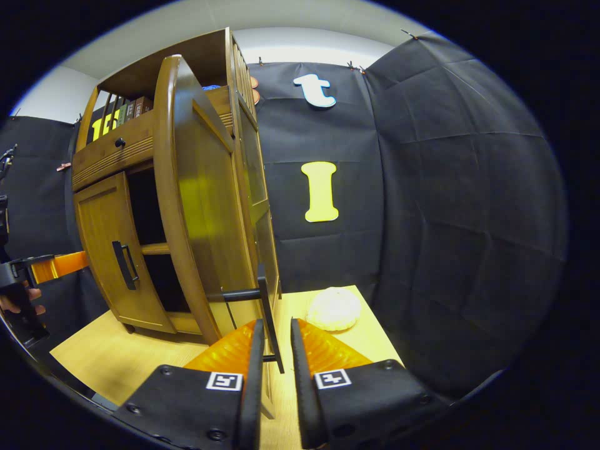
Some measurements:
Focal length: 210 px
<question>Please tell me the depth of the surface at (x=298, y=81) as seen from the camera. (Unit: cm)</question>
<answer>82.9 centimeters.</answer>
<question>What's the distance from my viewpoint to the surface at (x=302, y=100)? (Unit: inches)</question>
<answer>33.8 inches.</answer>
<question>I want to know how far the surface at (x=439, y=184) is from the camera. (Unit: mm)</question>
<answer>649 millimeters.</answer>
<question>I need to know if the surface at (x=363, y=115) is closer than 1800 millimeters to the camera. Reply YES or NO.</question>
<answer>YES.</answer>
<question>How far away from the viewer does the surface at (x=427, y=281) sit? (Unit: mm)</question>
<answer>747 millimeters.</answer>
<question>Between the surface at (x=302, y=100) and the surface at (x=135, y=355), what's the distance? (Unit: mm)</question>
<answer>1426 millimeters.</answer>
